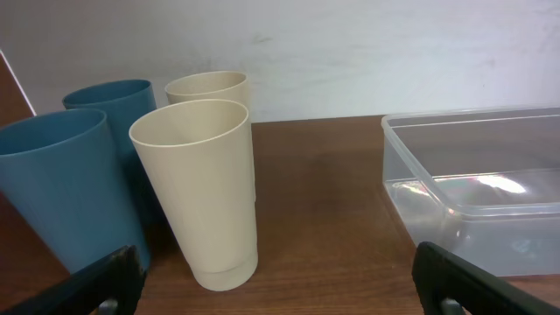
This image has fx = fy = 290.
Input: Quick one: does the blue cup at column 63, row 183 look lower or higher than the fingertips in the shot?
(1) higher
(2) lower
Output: 1
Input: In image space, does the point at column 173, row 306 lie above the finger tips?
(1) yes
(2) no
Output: 2
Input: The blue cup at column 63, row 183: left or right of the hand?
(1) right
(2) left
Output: 2
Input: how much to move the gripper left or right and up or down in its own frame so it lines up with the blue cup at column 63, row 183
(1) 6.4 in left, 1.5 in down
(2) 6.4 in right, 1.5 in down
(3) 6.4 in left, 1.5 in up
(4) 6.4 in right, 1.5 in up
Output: 1
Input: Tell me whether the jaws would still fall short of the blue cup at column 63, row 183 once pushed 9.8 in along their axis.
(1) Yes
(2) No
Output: 2
